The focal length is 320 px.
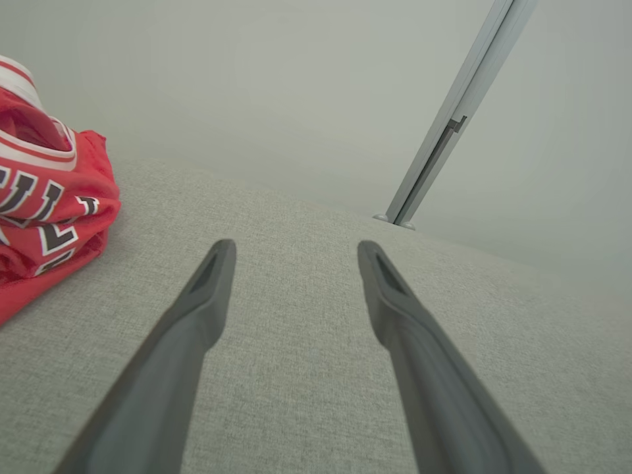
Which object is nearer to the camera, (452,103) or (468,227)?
(452,103)

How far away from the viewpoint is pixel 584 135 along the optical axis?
2.121ft

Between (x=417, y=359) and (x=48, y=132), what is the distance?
28.3 centimetres

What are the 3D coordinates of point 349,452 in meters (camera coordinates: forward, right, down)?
(0.186, 0.019, 0.123)

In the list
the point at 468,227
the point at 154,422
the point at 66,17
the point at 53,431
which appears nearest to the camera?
the point at 154,422

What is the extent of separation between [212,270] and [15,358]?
0.548 feet

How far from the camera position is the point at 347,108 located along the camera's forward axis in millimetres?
643

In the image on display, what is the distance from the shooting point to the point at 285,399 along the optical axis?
197 millimetres

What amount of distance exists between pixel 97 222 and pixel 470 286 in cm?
36.2

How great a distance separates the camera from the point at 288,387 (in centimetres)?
20.4

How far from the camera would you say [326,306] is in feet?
0.88

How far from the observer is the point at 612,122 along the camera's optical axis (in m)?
0.63

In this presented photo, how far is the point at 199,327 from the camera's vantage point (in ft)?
0.25

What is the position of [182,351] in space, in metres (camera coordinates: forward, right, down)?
(0.068, -0.028, 0.024)

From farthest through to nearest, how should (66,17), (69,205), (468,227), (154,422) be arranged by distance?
(468,227) → (66,17) → (69,205) → (154,422)

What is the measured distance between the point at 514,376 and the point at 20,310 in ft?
1.19

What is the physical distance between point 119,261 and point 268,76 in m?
0.50

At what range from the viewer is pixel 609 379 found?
311 mm

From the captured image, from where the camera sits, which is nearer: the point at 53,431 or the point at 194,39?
the point at 53,431

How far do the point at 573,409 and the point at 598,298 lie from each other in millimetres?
302

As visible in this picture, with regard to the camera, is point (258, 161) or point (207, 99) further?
point (258, 161)

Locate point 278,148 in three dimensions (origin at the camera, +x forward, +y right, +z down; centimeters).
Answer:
(69.2, -8.2, -19.0)

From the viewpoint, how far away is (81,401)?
6.43 inches
